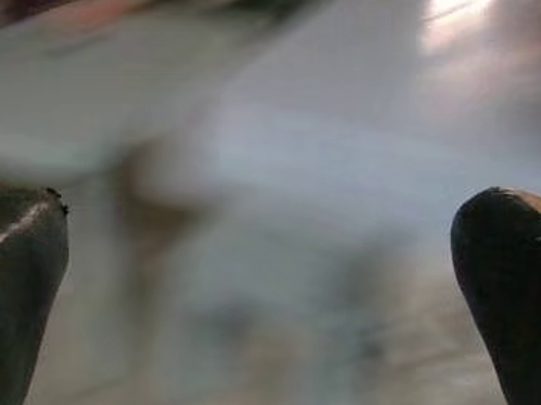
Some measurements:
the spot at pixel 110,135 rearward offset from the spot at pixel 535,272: 81.8cm.
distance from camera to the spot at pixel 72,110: 95.8cm.
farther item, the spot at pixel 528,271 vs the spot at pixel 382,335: The spot at pixel 382,335.
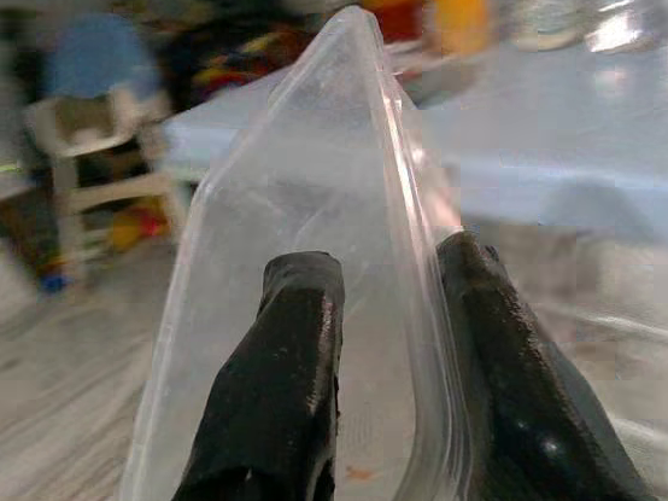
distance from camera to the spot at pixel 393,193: 10.6cm.
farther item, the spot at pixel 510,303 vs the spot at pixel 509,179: The spot at pixel 509,179.
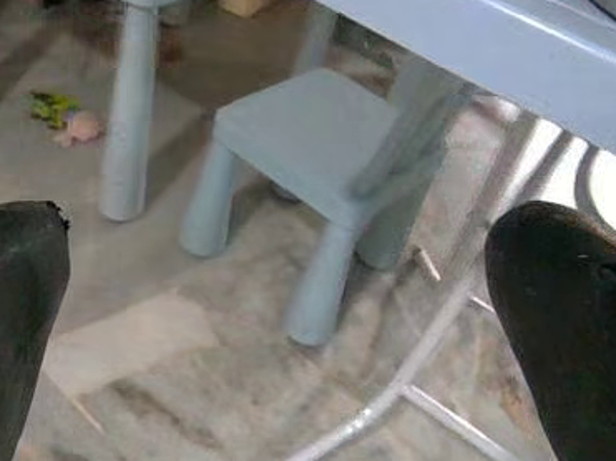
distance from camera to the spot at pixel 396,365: 106.7cm.
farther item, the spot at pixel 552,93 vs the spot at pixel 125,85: The spot at pixel 125,85.
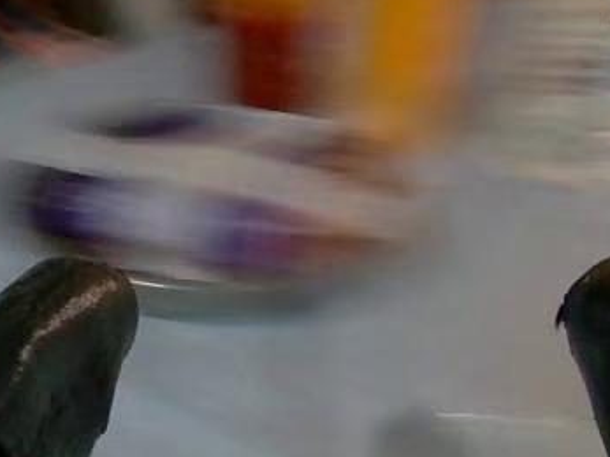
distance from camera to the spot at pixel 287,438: 22.6cm.
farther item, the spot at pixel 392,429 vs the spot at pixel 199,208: The spot at pixel 199,208.
